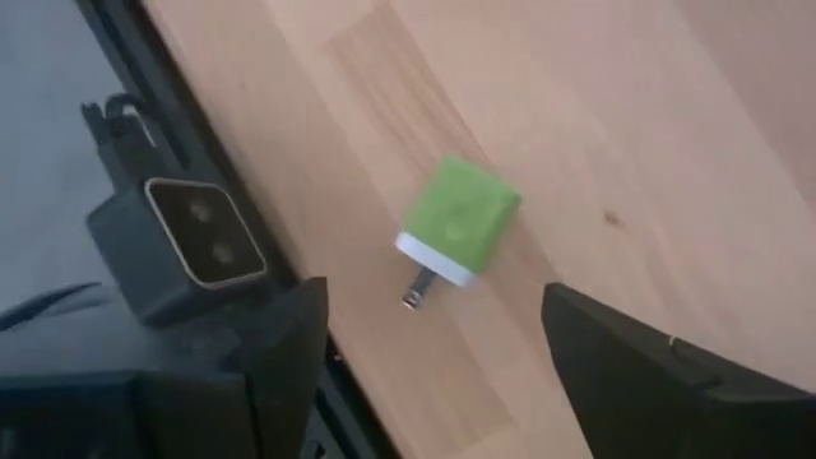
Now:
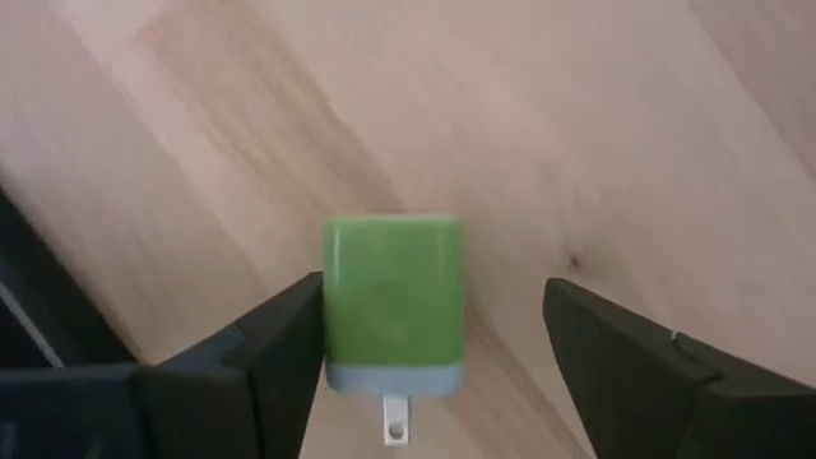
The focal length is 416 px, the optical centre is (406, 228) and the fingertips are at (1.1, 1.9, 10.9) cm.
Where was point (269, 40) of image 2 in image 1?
[411, 52]
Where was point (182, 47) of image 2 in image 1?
[353, 53]
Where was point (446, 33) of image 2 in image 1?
[531, 57]
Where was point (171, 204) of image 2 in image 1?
[331, 151]
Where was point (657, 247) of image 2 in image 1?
[669, 214]
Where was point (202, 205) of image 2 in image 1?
[352, 154]
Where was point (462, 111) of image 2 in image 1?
[538, 109]
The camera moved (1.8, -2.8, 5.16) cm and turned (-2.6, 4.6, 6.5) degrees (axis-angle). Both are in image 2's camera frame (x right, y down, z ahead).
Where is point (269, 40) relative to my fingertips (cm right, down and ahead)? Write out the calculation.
Match in image 1: (411, 52)
Lens distortion: small
Corrected for the turn = (411, 52) rotated by (2.6, -4.6, -6.5) degrees = (356, 31)
Disparity in x = 356 - 269 = 87 px
Pixels from centre = 356 - 406 = -50 px
Depth = (focal length · move right - pixels from centre · move ahead) / disparity = (416 · 1.8 - (-50) · 5.16) / 87 = (748.8 - (-258)) / 87 = 1006.8 / 87 = 11.6 cm
Right of the camera = (x - centre x) · depth / focal length = (269 - 406) · 11.6 / 416 = -3.8 cm
Down from the camera = (y - centre y) · depth / focal length = (40 - 228) · 11.6 / 416 = -5.2 cm
Offset = (right, down, depth) - fingertips = (-3.8, -5.2, 11.6) - (1.1, 1.9, 10.9) = (-4.9, -7.1, 0.7) cm
Would the fingertips close on that exact spot? no
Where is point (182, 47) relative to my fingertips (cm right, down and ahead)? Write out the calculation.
Match in image 1: (353, 53)
Lens distortion: small
Corrected for the turn = (353, 53) rotated by (2.6, -4.6, -6.5) degrees = (296, 37)
Disparity in x = 296 - 182 = 114 px
Pixels from centre = 296 - 406 = -110 px
Depth = (focal length · move right - pixels from centre · move ahead) / disparity = (416 · 1.8 - (-110) · 5.16) / 114 = (748.8 - (-567.6)) / 114 = 1316.4 / 114 = 11.5 cm
Right of the camera = (x - centre x) · depth / focal length = (182 - 406) · 11.5 / 416 = -6.2 cm
Down from the camera = (y - centre y) · depth / focal length = (47 - 228) · 11.5 / 416 = -5.0 cm
Offset = (right, down, depth) - fingertips = (-6.2, -5.0, 11.5) - (1.1, 1.9, 10.9) = (-7.3, -6.9, 0.6) cm
Would the fingertips close on that exact spot? no
